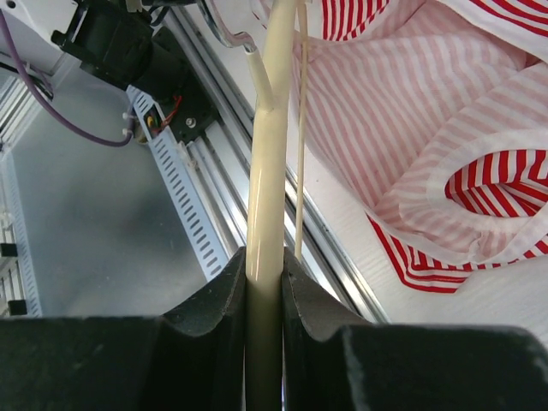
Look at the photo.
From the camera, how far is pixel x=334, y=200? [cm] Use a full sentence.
The z-distance from the camera to pixel x=334, y=200 is 32.8 centimeters.
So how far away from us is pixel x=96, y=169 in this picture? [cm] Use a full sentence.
The distance between the lens and pixel x=96, y=169 is 54.8 centimeters.
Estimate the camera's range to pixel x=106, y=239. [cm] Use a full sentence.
Pixel x=106, y=239 has a depth from the camera of 50.6 centimeters.
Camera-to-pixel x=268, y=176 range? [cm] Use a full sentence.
Pixel x=268, y=176 is at a depth of 11.4 centimeters.
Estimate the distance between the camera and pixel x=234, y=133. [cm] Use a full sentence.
Pixel x=234, y=133 lies at roughly 40.7 centimeters from the camera.
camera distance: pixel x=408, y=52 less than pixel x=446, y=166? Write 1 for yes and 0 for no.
0
